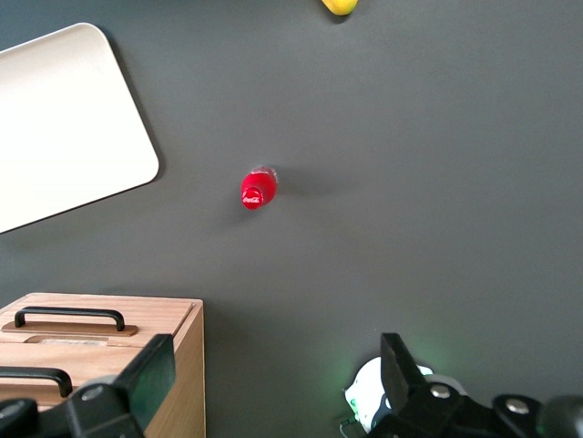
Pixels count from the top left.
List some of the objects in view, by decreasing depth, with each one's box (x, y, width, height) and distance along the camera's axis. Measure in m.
- white tray: [0, 23, 159, 210]; 0.588 m
- wooden box: [0, 293, 206, 145]; 0.512 m
- red coca-cola bottle: [240, 166, 38, 44]; 0.490 m

